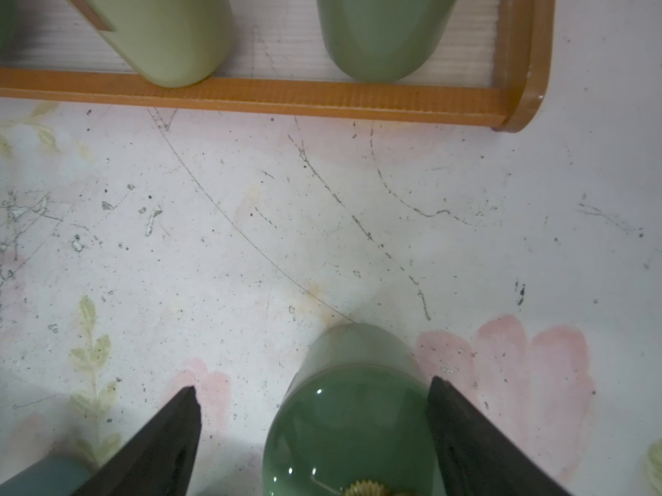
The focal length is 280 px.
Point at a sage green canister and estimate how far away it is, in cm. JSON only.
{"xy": [382, 36], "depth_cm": 13.5}
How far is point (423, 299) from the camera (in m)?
0.183
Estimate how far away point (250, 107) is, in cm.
18.3
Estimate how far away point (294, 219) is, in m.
0.198
